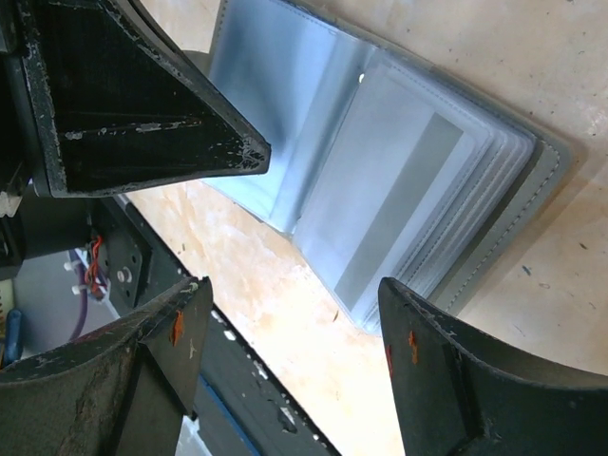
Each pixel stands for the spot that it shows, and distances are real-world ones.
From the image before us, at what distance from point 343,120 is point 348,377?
129mm

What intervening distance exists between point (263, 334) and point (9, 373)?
192 mm

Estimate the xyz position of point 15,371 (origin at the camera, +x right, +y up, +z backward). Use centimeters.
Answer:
(-4.8, -2.4, -6.6)

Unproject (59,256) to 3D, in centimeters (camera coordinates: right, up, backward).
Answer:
(-28.4, -3.4, -47.2)

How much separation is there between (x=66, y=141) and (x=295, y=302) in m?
0.138

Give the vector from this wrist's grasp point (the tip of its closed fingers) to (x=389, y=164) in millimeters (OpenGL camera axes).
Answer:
(36, 44, -1)

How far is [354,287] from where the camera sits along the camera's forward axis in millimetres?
170

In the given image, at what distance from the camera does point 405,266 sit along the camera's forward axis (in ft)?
0.497

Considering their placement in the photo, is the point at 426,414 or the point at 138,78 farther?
the point at 138,78

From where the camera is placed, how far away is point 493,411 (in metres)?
0.064

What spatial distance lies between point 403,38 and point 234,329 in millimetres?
201

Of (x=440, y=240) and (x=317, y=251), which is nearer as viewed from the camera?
(x=440, y=240)

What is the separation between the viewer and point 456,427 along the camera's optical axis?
78 millimetres

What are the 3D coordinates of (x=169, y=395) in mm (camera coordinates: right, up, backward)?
(-36, -44, -108)

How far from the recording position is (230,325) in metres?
0.274

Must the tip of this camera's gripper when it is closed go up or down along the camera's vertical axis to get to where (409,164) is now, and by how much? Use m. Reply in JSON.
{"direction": "up", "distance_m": 0.043}

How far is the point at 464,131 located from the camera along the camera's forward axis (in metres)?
0.127

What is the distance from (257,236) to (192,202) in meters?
0.064

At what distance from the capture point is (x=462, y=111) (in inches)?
5.02

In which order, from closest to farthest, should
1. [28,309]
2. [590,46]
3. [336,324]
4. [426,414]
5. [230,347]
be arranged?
[426,414], [590,46], [336,324], [230,347], [28,309]

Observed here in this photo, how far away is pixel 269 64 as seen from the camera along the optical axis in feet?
0.582

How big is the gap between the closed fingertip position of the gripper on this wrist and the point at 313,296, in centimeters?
7.0

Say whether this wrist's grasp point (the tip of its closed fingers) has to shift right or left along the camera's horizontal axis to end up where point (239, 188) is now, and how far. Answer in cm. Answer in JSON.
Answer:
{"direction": "left", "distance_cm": 2.8}

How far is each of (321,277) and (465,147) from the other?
0.283 ft

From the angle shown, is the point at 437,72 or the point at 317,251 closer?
the point at 437,72

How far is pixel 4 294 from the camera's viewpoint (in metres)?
0.645

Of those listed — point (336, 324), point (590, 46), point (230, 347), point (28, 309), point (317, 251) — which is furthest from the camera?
point (28, 309)
